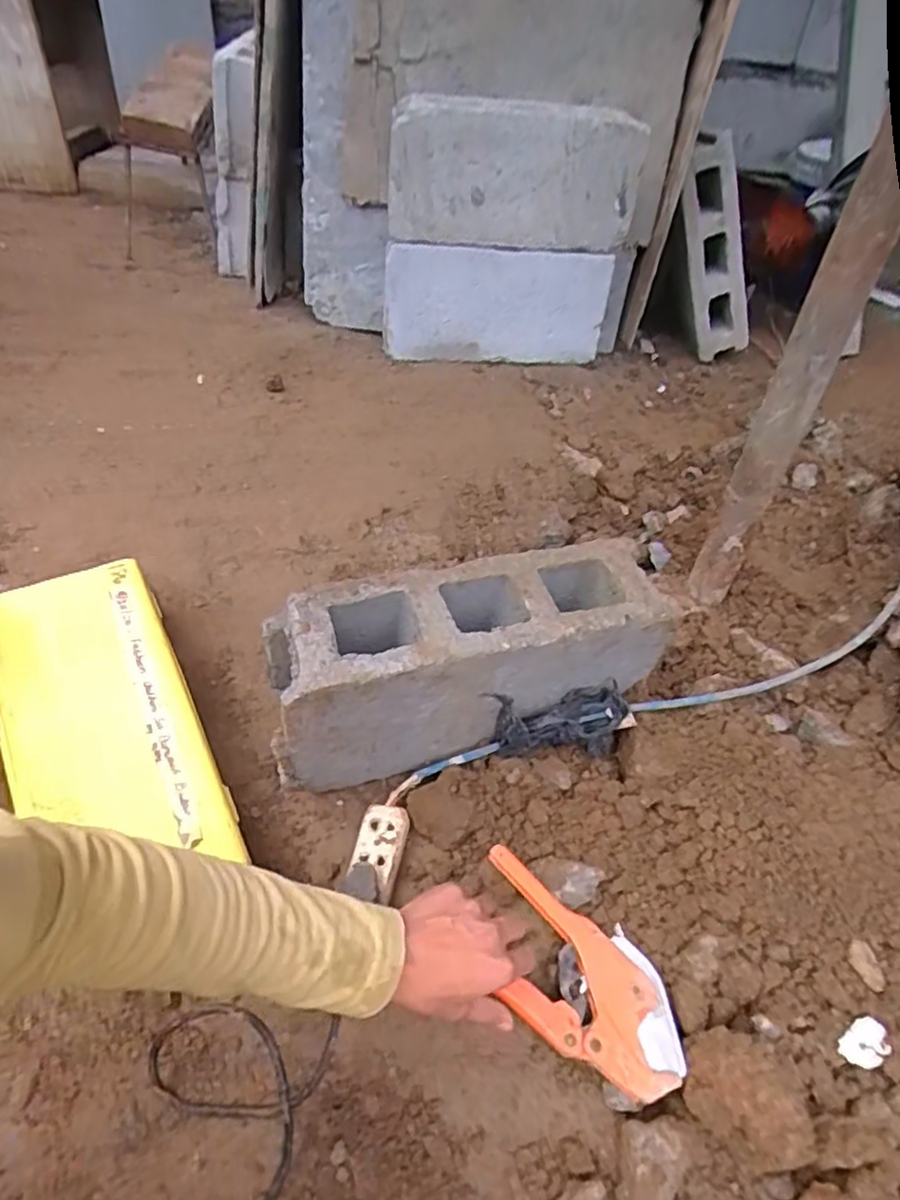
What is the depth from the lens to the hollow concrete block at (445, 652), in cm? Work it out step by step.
Edges: (274, 691), (678, 610)
Actual size across the view: about 42.0 cm
Size in pixels = sqrt((678 - 274)^2 + (691 - 610)^2) = 412 px
Focal length: about 690 px
Distance = focal length * actual size / size in pixels = 690 * 42.0 / 412 = 70.3 cm
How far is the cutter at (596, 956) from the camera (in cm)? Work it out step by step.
Edges: (493, 846), (680, 1087)
Actual size across the view: about 25.3 cm
Size in pixels = sqrt((680 - 493)^2 + (1087 - 846)^2) = 305 px
Distance = focal length * actual size / size in pixels = 690 * 25.3 / 305 = 57.2 cm
